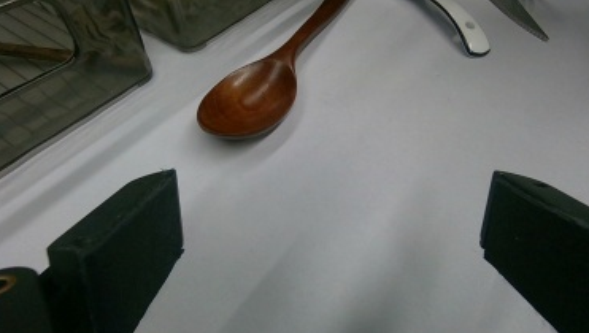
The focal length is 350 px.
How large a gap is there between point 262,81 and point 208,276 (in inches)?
3.90

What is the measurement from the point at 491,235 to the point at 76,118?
18.8cm

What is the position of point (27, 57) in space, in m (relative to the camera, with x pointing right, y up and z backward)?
(-0.111, 0.045, -0.145)

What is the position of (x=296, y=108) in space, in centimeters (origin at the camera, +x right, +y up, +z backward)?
(0.1, 3.1, -18.5)

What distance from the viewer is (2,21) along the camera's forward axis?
132 millimetres

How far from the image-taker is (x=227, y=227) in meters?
0.14

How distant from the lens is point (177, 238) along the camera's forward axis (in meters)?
0.08

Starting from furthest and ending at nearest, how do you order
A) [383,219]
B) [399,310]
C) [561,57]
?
[561,57] > [383,219] > [399,310]

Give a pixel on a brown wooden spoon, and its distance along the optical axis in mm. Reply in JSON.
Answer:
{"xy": [272, 80], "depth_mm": 179}

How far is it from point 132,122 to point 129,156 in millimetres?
22

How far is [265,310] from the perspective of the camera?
124 millimetres

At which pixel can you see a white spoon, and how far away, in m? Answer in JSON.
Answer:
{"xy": [443, 5], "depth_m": 0.226}

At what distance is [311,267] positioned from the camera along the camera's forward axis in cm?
13.4

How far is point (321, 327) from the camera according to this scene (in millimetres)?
121

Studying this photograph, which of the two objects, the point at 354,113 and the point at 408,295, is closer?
the point at 408,295

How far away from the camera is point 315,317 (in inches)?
4.83

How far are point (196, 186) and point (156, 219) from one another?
8.3 cm

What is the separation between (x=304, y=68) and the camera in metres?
0.20

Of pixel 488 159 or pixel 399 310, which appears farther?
pixel 488 159
